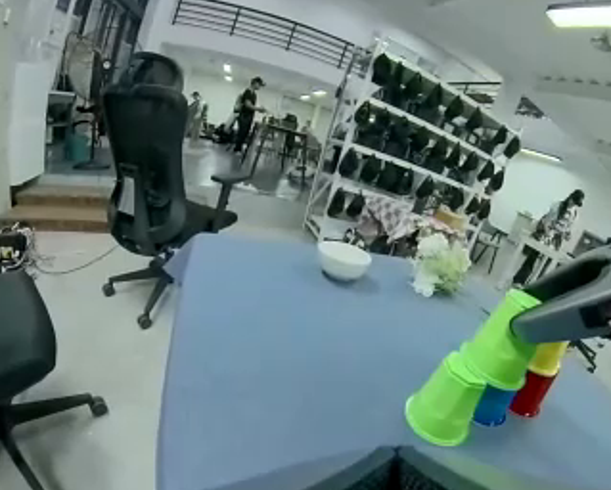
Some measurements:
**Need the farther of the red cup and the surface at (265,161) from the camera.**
The surface at (265,161)

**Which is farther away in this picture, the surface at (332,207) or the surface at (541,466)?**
The surface at (332,207)

